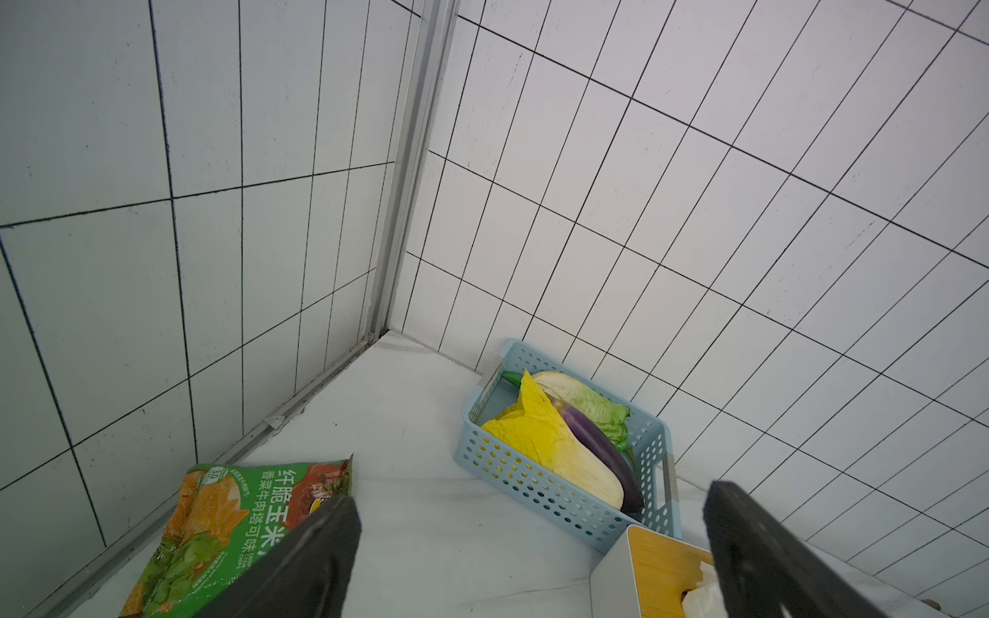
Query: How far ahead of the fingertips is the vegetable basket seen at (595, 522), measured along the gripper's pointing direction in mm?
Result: 205
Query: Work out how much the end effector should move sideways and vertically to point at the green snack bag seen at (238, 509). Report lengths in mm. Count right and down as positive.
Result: (-243, 199)
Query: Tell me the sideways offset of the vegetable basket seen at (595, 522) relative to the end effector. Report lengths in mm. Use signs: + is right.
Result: 102
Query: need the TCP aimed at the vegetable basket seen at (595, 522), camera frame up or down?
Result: down
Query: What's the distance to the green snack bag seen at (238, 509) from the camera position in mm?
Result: 308
